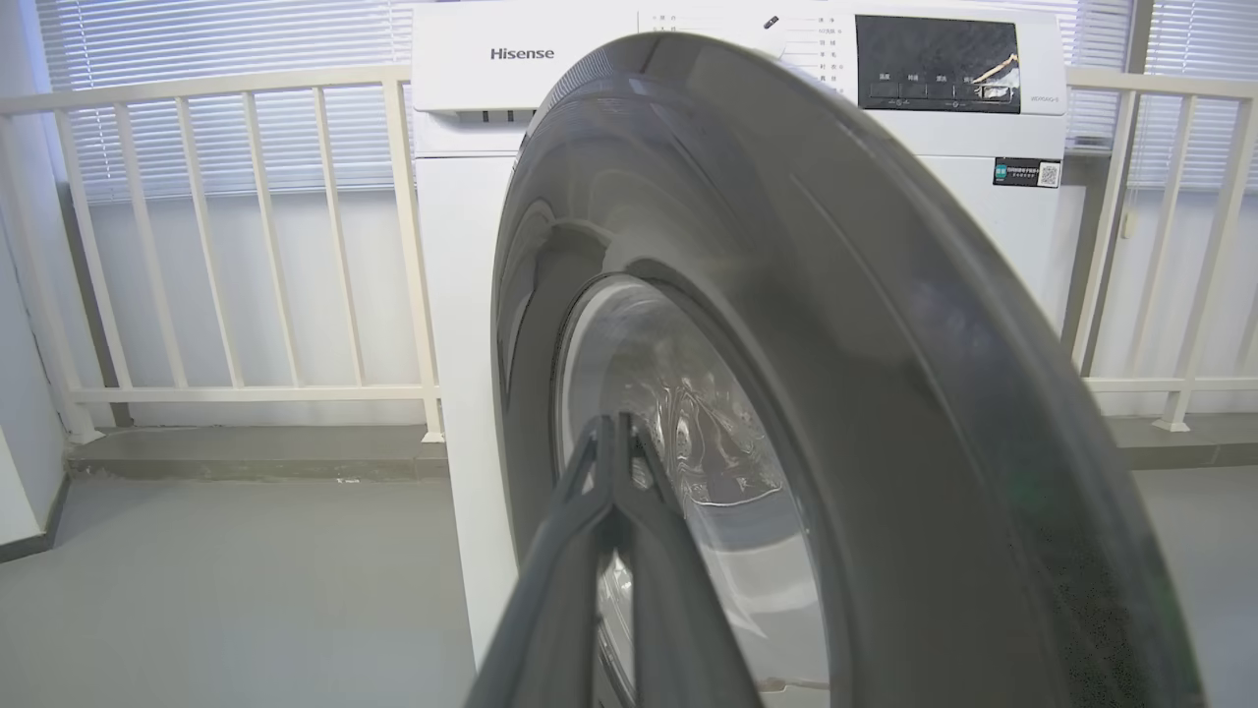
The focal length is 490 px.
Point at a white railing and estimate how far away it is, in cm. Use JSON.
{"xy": [386, 77], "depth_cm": 103.6}
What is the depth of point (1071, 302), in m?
1.16
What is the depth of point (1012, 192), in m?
0.42
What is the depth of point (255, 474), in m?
1.23
